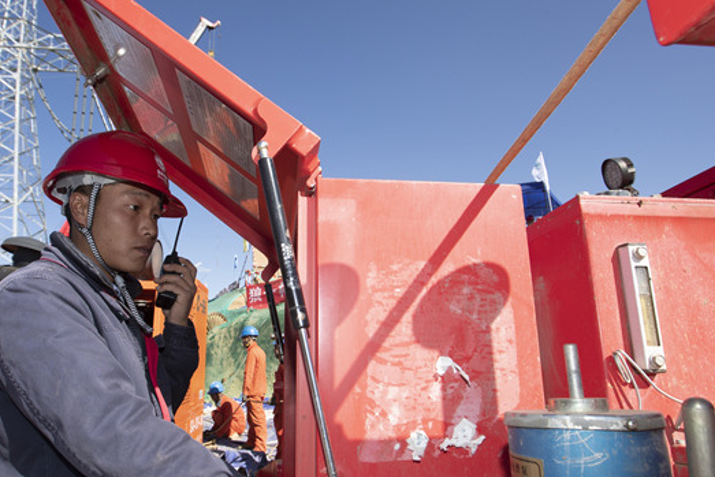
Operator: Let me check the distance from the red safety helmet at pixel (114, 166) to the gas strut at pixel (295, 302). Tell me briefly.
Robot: I'd say 62.0 cm.
